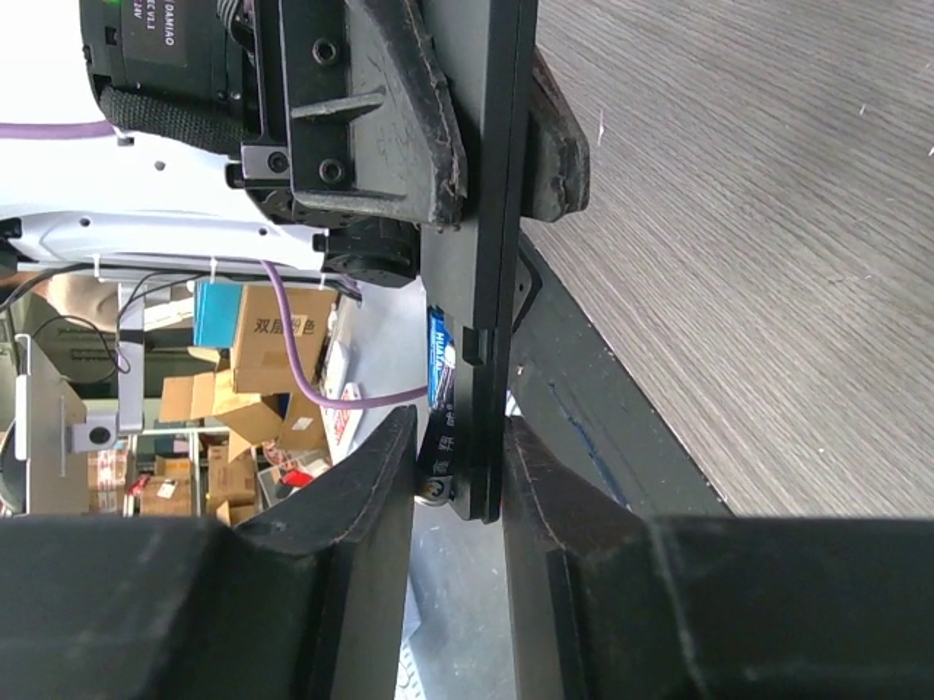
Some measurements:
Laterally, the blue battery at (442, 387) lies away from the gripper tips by 0.003 m to the left.
